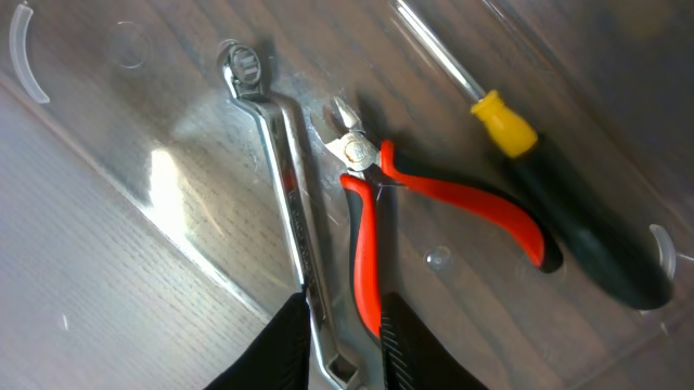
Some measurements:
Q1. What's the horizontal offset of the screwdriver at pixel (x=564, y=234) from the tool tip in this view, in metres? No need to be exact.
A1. Just about 0.08 m to the right.

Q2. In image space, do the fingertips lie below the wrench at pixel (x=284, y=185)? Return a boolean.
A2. True.

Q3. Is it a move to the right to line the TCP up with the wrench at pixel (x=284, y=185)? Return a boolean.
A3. False

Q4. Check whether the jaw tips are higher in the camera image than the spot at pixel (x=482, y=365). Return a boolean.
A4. True.

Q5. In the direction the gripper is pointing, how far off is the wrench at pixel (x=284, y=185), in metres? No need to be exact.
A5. It's 0.06 m.

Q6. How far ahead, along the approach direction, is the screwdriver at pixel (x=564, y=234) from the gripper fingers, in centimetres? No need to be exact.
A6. That'd be 4 cm.

